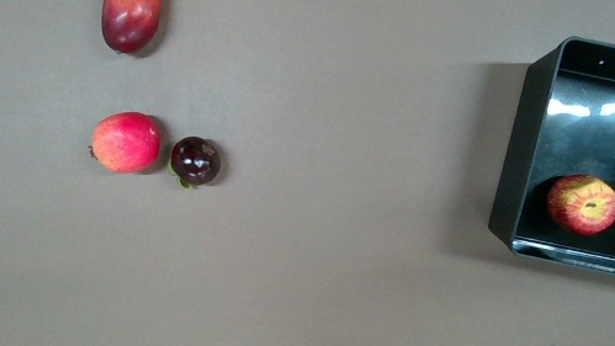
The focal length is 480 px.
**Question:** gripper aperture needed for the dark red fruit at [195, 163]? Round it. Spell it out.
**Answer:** six centimetres

